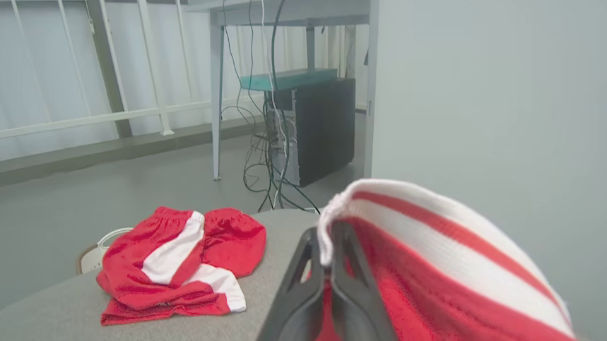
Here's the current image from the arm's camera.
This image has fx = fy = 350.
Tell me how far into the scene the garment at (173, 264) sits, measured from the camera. 389 millimeters
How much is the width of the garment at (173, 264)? 178 millimeters
